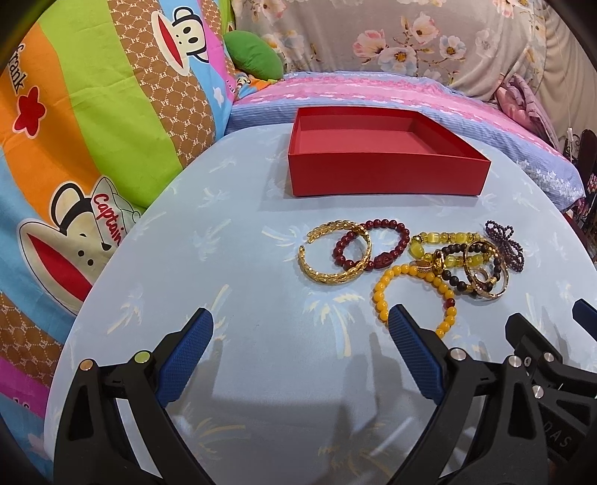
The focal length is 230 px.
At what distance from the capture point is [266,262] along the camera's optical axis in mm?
183

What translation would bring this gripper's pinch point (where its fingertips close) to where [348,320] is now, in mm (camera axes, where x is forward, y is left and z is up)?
(11, -33, -16)

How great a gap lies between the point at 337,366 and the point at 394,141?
14.48 inches

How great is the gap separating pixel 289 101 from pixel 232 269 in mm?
484

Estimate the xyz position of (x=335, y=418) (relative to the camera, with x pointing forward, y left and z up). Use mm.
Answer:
(97, -20, -96)

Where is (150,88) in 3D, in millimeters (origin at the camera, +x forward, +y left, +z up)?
(260, 250, 259)

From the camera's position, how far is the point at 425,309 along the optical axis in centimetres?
13.8

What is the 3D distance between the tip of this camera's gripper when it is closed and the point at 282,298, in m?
0.030

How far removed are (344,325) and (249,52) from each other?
1030 millimetres

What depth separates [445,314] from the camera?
13.2 centimetres

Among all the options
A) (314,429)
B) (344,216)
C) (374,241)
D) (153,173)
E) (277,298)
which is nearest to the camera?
(314,429)

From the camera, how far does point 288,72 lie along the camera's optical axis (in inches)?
39.40

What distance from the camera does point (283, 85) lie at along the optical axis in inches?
29.20

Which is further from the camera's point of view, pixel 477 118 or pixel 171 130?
pixel 477 118

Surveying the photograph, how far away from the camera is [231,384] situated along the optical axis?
0.115 m

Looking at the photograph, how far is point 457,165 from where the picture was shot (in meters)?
0.196

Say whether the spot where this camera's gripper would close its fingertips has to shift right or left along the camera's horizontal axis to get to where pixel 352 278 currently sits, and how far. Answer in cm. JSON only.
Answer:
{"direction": "right", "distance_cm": 3.9}

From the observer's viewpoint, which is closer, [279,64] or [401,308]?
[401,308]

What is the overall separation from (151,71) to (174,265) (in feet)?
1.155

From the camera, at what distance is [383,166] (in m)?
0.208

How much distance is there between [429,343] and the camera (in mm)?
74

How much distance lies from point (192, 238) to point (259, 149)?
0.700 feet

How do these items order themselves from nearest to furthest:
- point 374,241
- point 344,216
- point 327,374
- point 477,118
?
1. point 327,374
2. point 374,241
3. point 344,216
4. point 477,118

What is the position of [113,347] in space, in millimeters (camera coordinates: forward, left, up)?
(127, 151, -86)

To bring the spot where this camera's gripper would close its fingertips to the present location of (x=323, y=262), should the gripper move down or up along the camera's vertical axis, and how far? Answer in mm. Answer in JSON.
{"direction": "up", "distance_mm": 19}

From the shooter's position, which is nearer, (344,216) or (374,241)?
(374,241)
